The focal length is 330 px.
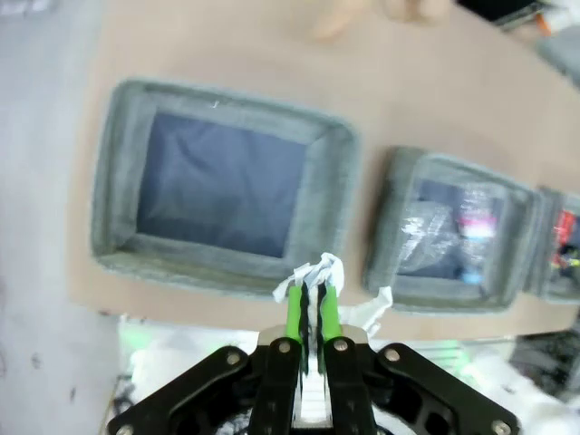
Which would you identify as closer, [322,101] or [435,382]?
[435,382]

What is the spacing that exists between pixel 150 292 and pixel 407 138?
43.5 centimetres

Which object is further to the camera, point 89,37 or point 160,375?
point 89,37

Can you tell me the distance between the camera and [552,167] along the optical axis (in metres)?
0.54

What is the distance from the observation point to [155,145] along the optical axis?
386 millimetres

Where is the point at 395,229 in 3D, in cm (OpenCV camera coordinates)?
(12.9, 1.0, 40.8)

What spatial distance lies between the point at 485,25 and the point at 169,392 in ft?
2.18

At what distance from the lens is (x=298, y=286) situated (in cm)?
14.6

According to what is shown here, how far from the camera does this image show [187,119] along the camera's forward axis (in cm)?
38.7

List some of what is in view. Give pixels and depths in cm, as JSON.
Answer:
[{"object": "paper wad", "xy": [317, 272], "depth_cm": 15.3}]

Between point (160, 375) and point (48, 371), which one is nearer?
point (160, 375)

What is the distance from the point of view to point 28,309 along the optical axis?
120.7 centimetres

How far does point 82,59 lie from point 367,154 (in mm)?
1297

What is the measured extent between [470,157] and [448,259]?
0.580 ft

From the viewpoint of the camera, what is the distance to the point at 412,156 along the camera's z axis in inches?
15.71

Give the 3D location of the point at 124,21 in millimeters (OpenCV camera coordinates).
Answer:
(-233, -276, 347)

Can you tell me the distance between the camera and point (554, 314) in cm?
63.9

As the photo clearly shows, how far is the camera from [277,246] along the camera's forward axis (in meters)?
0.45
